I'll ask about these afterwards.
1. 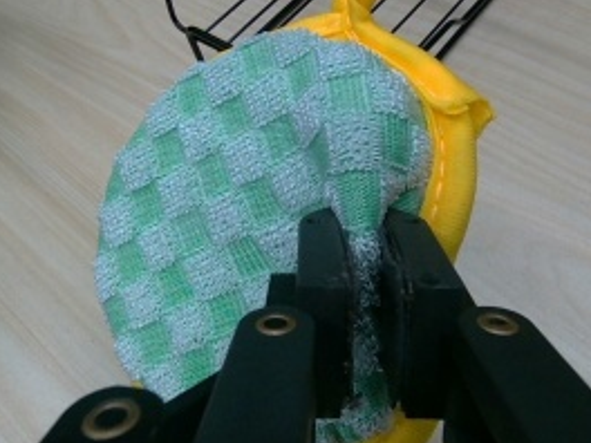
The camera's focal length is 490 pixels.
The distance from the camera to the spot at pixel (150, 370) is 130 millimeters.
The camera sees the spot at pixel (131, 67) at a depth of 317 millimeters.
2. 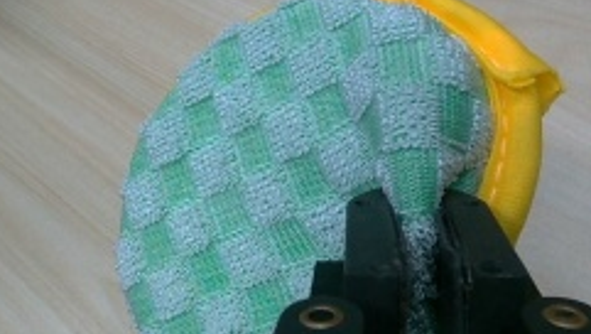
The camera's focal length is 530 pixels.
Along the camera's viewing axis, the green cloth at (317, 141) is 111 millimeters out.
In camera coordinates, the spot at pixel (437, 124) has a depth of 95 millimeters.
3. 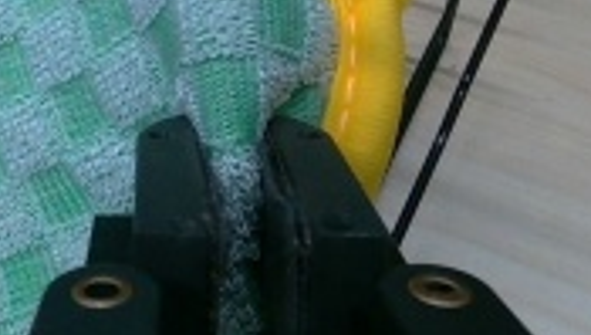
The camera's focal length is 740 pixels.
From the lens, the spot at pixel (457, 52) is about 284 millimeters away.
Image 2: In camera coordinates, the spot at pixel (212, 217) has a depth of 127 millimeters.
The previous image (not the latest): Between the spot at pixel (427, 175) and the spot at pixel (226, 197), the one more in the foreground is the spot at pixel (427, 175).
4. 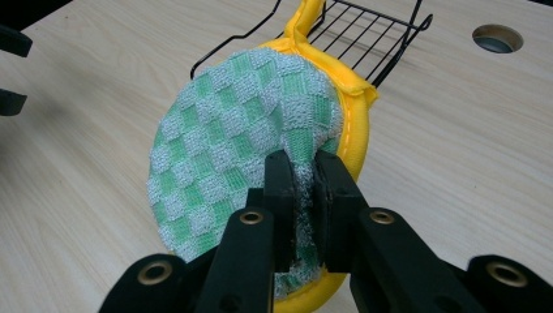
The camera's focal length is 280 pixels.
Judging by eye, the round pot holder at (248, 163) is 118 millimeters from the camera.
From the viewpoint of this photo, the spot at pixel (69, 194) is 267 millimeters away.
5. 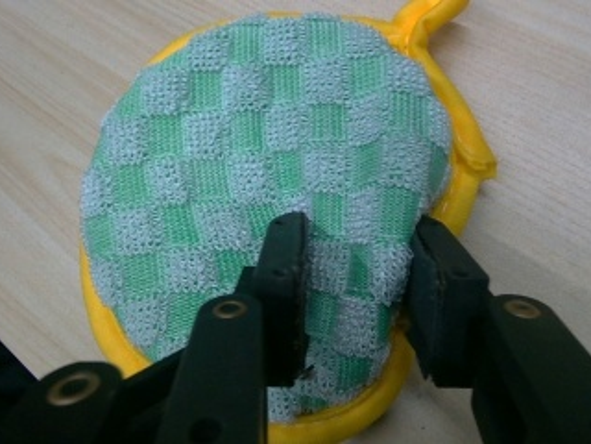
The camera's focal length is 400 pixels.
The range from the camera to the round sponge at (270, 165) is 89 millimeters.
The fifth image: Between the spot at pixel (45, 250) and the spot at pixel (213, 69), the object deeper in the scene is the spot at pixel (45, 250).
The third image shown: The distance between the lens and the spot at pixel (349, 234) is 77 millimeters.
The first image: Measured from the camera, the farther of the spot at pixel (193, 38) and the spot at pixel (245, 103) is the spot at pixel (193, 38).
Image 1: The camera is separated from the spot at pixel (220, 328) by 119 millimeters.
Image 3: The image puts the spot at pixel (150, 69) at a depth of 107 millimeters.
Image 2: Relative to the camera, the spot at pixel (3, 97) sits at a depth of 299 millimeters.
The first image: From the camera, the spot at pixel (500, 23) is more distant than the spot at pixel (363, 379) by 200 millimeters.
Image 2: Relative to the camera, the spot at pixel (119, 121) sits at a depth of 268 millimeters.
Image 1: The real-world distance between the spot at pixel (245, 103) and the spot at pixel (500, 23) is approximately 239 millimeters.
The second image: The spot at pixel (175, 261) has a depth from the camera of 132 millimeters.
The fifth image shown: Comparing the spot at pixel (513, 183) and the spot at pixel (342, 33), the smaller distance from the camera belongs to the spot at pixel (342, 33).
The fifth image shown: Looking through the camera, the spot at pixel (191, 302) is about 92 millimeters away.
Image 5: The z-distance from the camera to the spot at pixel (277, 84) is 90 millimeters.
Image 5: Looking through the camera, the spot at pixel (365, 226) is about 81 millimeters away.
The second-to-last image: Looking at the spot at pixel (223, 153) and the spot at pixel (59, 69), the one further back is the spot at pixel (59, 69).
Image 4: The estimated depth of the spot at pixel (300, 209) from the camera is 94 millimeters.
